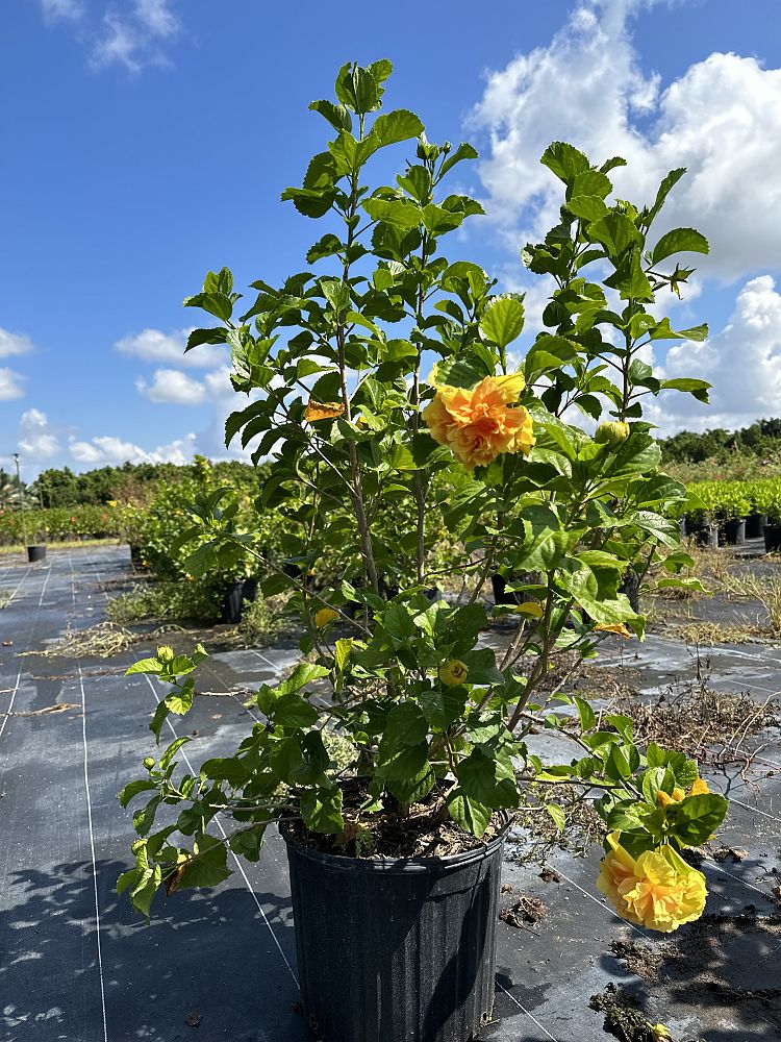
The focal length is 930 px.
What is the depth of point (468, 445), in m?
1.025
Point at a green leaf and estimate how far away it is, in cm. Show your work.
Position in the image: (389, 131)
Opposite edges: (358, 150), (417, 117)
Size in the image = sqrt((417 - 358)**2 + (150 - 117)**2) = 68 px
Actual size ~ 8.9 cm
Depth = focal length * actual size / size in the image = 930 * 8.9 / 68 = 121.7 cm
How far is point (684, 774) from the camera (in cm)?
121.9
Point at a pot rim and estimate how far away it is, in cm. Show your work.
Position in the image: (398, 862)
Opposite edges: (287, 845), (502, 845)
Size in the image = 502 - 287 = 215 px
Actual size ~ 31.0 cm
Depth = focal length * actual size / size in the image = 930 * 31.0 / 215 = 134.1 cm
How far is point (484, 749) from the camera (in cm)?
121.1
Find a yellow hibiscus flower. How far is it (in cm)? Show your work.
Position in the image: (481, 420)
Opposite edges: (426, 422), (530, 418)
Size in the image = sqrt((530 - 426)**2 + (422 - 418)**2) = 104 px
Actual size ~ 11.5 cm
Depth = focal length * actual size / size in the image = 930 * 11.5 / 104 = 102.8 cm
